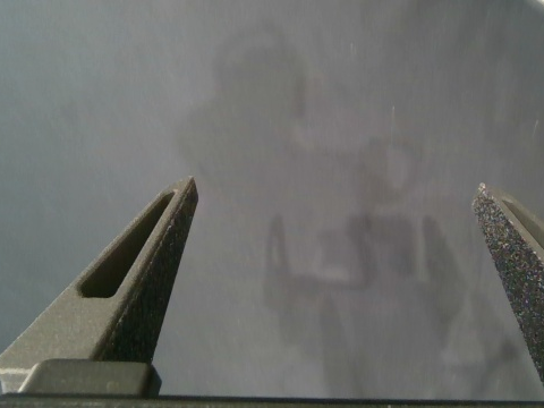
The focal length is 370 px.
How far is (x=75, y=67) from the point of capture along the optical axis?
0.286 metres

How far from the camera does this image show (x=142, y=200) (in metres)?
0.275

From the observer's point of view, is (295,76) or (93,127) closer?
(295,76)

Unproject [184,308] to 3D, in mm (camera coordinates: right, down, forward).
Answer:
(-62, 75, 269)

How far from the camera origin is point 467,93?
23.0cm

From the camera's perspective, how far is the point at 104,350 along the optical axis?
70 millimetres

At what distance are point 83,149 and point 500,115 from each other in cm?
29.4

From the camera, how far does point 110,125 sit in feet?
0.919

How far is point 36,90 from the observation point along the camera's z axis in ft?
0.958

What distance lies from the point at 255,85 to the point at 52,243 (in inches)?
7.51

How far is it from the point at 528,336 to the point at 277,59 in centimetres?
22.3

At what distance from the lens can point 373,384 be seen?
241 millimetres

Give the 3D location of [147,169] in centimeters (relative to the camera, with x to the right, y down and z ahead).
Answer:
(-8.9, -2.5, 27.4)

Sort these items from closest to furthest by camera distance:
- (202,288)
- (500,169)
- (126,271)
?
(126,271)
(500,169)
(202,288)

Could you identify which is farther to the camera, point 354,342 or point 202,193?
point 202,193

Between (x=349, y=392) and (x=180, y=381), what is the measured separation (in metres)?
0.120

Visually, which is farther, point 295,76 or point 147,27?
point 147,27

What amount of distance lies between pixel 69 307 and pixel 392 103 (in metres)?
0.221

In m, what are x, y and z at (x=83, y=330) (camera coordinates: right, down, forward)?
(-0.036, 0.024, 0.073)

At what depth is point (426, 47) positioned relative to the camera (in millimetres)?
236

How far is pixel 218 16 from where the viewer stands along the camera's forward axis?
264mm

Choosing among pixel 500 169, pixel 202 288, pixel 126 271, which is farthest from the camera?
pixel 202 288

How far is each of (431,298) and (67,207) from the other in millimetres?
268
